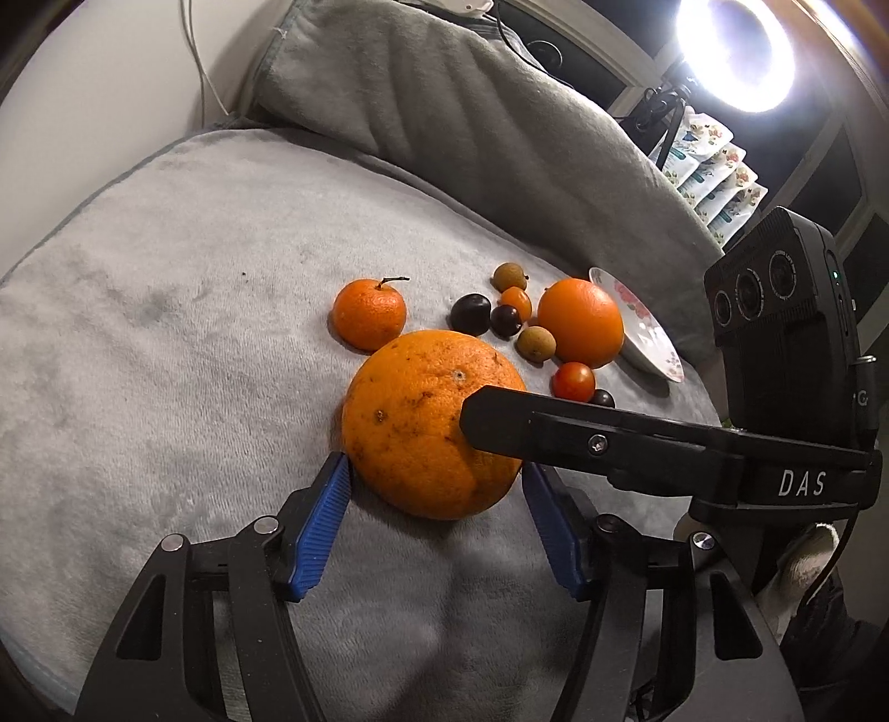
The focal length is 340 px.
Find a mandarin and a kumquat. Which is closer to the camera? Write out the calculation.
Mandarin: pixel (369, 313), depth ≈ 15.3 cm
Kumquat: pixel (516, 302), depth ≈ 25.1 cm
Compare the depths: 15.3 < 25.1
Closer: mandarin
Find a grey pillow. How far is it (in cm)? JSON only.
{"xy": [473, 111], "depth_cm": 26.5}
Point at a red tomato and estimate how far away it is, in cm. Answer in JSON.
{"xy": [573, 381], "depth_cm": 21.5}
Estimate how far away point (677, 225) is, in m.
0.336
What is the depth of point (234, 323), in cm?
13.3
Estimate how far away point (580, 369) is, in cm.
21.9
